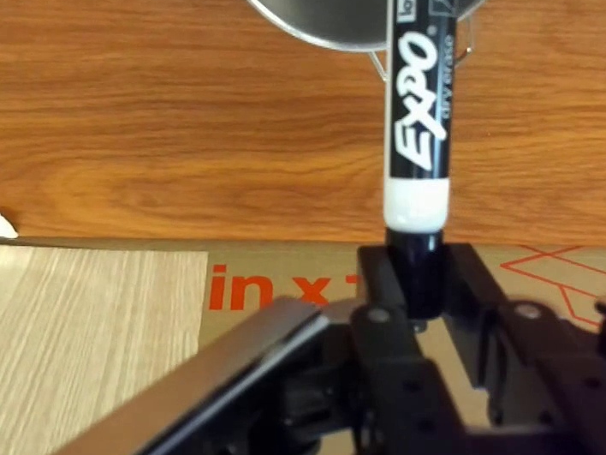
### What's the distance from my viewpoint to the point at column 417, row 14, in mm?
Somewhere near 147 mm.

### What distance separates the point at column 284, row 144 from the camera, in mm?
313 mm.

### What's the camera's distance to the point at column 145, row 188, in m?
It's 0.332 m away.

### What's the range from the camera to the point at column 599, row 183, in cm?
Close to 32.9 cm.

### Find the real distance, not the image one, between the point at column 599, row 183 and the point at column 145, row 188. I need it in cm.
Roughly 24.0 cm in a straight line.

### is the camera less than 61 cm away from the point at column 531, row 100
Yes

